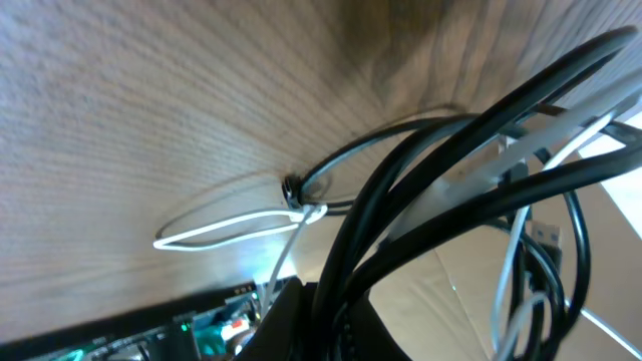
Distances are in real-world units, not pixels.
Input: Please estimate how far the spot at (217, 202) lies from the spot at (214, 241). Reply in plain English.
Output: Roughly 7.9 cm.
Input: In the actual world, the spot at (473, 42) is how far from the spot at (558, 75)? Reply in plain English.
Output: Approximately 4.9 cm.
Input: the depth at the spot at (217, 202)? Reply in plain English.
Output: It's about 16.3 cm away.
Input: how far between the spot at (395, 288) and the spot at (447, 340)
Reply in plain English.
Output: That's roughly 17.8 cm.
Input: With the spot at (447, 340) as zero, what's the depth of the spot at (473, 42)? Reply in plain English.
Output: -71.3 cm, approximately.
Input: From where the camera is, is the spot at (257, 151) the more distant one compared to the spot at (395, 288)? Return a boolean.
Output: False
